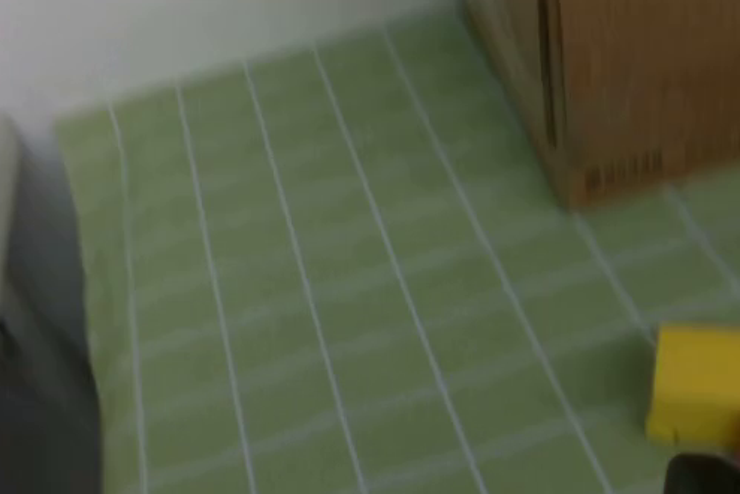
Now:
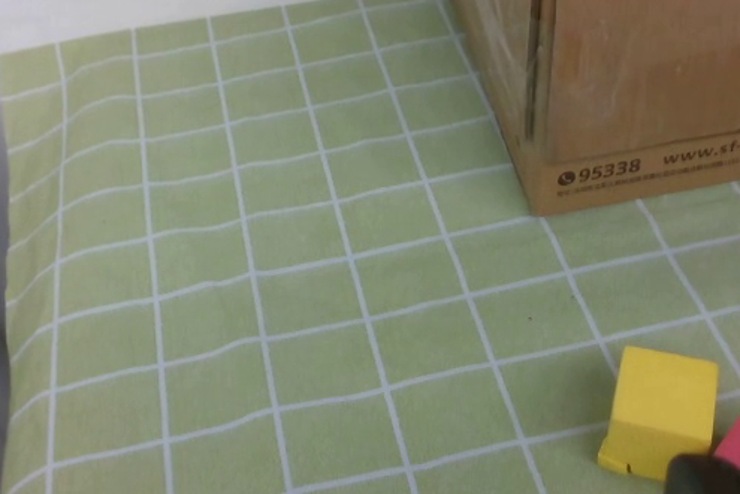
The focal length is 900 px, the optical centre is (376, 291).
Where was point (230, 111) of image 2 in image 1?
[275, 151]
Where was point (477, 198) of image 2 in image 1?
[511, 202]
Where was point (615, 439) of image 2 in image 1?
[659, 410]
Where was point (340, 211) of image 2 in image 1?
[384, 230]
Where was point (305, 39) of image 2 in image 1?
[337, 75]
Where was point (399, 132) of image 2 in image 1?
[433, 150]
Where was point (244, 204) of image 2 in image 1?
[295, 231]
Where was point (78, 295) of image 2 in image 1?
[154, 329]
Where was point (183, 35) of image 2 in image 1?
[224, 84]
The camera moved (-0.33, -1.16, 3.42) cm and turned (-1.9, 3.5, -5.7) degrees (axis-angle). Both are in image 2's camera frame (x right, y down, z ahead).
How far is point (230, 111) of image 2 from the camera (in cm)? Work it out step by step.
Match in image 1: (275, 151)
Lens distortion: small
Without the rotation = (275, 151) rotated by (1.9, -3.5, 5.7) degrees = (234, 107)
Disparity in x = 234 − 230 = 4 px, too small to triangulate
Depth ≈ 55.0 cm
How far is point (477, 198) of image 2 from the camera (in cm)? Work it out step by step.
Match in image 1: (511, 202)
Lens distortion: small
Without the rotation = (511, 202) rotated by (1.9, -3.5, 5.7) degrees = (465, 184)
Disparity in y = 184 − 198 = -14 px
Pixels from centre = 184 − 291 = -107 px
Depth = (focal length × move down − pixels from centre × move ahead) ÷ disparity = (900 × (-1.16) − (-107) × 3.42) ÷ (-14) = (-1044 − (-365.94)) ÷ (-14) = -678.06 ÷ (-14) = 48.4 cm
